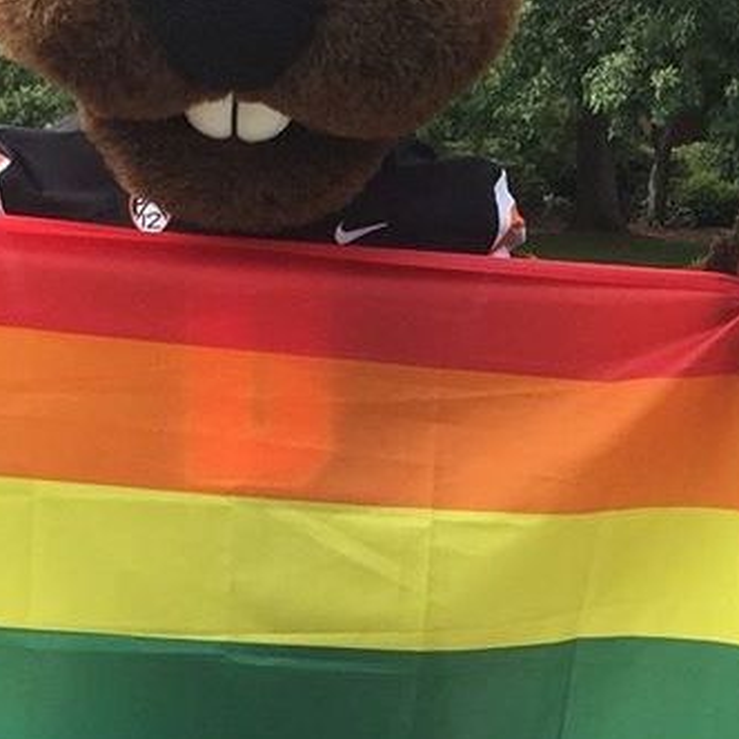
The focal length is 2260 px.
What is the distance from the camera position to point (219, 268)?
2.42m

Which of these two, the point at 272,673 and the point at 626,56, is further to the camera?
the point at 626,56

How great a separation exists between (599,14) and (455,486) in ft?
61.0

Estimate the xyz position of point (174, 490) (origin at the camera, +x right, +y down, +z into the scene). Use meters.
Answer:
(-0.21, 0.13, 2.41)

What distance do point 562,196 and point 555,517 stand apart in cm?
3177

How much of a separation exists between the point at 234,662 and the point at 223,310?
1.24ft

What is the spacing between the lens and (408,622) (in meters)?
2.46

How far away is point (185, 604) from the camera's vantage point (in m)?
2.38

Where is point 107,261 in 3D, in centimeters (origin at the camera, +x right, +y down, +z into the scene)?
(-28, -12, 243)

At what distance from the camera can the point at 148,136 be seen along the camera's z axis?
239cm

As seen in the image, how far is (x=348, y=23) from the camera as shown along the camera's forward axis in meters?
2.29

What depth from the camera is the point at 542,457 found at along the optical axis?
2.55 metres

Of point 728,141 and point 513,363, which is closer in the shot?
point 513,363

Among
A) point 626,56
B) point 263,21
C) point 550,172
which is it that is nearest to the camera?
point 263,21

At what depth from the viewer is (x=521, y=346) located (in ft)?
8.42

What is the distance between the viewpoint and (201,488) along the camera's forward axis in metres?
2.41

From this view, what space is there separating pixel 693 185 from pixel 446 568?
109 ft

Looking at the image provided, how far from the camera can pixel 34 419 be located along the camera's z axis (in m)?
2.42

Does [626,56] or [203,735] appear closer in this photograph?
[203,735]

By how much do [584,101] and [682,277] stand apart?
20306 millimetres

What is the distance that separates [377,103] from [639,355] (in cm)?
47

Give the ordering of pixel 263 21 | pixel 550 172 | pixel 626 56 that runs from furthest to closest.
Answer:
pixel 550 172, pixel 626 56, pixel 263 21

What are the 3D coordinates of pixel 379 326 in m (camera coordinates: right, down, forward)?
(0.01, -0.05, 2.48)
